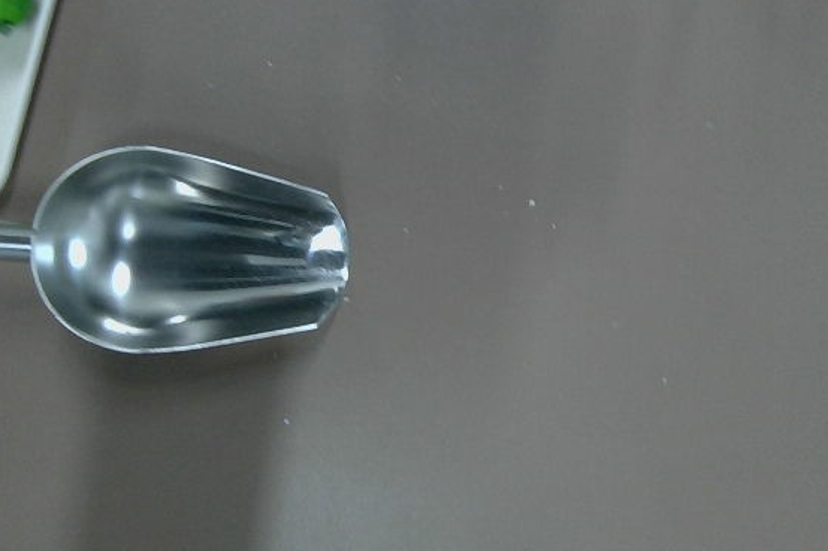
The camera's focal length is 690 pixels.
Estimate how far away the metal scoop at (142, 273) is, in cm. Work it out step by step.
Real span ≈ 10.1 cm
Edge pixels: (142, 147), (142, 351)
Apparent span = 351 − 147 = 204 px
Depth = focal length × real span ÷ apparent span = 690 × 10.1 ÷ 204 = 34.2 cm
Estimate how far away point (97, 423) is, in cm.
36.6
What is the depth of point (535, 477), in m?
0.378
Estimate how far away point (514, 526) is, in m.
0.376
